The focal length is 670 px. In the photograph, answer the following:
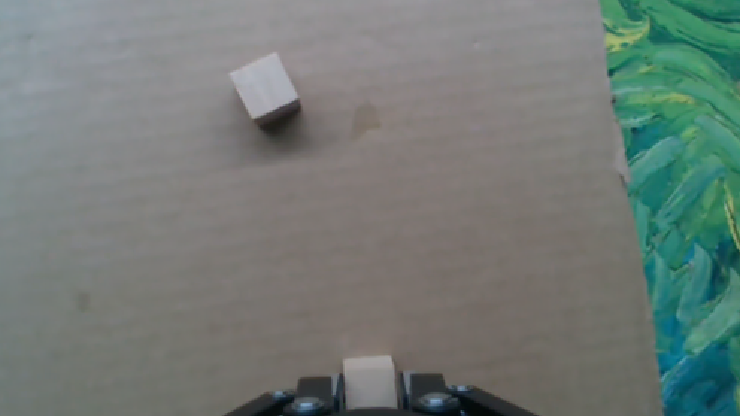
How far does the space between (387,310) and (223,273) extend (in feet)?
0.222

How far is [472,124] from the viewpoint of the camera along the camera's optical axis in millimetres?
276

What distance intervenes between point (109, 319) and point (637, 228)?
21.9 cm

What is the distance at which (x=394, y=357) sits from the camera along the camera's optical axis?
0.273 metres

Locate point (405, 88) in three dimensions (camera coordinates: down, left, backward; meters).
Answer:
(-0.049, -0.014, -0.275)

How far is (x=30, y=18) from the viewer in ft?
0.882

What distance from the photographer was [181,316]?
0.270 m

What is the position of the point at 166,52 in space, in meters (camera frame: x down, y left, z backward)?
(-0.062, 0.081, -0.270)

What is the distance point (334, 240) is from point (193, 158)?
0.065 metres

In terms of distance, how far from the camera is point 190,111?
10.66 inches

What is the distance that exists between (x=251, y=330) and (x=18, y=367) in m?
0.091

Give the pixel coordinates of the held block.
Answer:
(367, 379)

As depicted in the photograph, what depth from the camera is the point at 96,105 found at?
269 millimetres

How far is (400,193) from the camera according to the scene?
0.900ft

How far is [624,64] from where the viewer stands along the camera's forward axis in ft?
0.932
